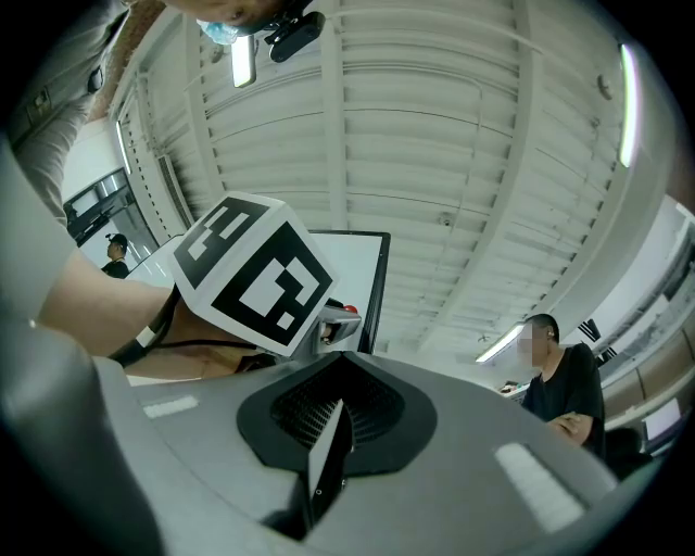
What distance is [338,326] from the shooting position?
0.498 ft

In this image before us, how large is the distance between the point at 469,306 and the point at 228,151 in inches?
141.89

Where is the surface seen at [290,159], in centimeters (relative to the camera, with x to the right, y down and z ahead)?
(-52.5, -108.4, 135.4)

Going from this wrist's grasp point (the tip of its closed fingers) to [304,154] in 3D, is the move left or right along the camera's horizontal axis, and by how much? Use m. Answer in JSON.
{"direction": "left", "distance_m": 0.367}

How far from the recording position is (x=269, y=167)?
1452 mm

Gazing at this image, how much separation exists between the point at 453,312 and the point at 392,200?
1.643 metres

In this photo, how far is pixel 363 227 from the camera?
1.659m

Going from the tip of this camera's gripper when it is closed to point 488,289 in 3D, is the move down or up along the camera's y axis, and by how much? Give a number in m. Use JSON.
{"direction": "down", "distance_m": 0.160}

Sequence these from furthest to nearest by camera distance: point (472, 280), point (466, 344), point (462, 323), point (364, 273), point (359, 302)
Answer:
point (466, 344)
point (462, 323)
point (472, 280)
point (364, 273)
point (359, 302)

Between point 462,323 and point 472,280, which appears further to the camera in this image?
point 462,323

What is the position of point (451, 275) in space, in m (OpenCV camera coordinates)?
(1.248, 0.034, 1.754)

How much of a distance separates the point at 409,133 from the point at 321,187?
904 mm

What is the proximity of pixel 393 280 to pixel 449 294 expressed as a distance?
2.558 feet

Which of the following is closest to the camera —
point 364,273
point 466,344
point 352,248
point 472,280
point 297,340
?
point 297,340

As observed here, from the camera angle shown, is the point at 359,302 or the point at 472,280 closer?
the point at 359,302

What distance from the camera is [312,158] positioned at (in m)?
1.312

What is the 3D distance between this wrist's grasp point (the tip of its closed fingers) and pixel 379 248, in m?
0.299

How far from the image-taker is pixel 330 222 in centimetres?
171.6

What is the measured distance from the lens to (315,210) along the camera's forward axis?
5.474 ft

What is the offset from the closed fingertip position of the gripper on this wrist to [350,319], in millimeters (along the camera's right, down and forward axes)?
(12, -2, 67)

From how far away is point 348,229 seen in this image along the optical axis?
1.719 m

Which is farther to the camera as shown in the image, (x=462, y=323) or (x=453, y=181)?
(x=462, y=323)

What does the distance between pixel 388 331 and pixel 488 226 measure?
93.01 inches

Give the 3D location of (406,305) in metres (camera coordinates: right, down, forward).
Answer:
(0.897, 0.489, 2.308)

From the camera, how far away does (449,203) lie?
1.263m

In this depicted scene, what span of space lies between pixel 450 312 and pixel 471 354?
6.423 ft

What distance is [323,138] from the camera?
1176 millimetres
